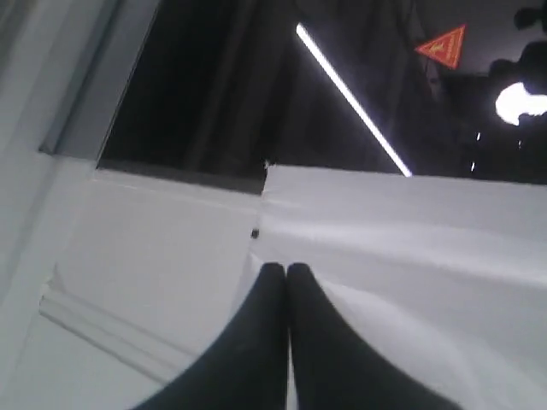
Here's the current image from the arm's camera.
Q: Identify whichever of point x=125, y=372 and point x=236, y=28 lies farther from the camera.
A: point x=236, y=28
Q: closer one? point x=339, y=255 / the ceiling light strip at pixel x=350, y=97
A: point x=339, y=255
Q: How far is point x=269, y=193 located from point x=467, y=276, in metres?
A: 0.43
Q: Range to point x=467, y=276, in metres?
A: 0.70
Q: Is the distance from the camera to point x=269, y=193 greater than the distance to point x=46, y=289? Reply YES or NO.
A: NO
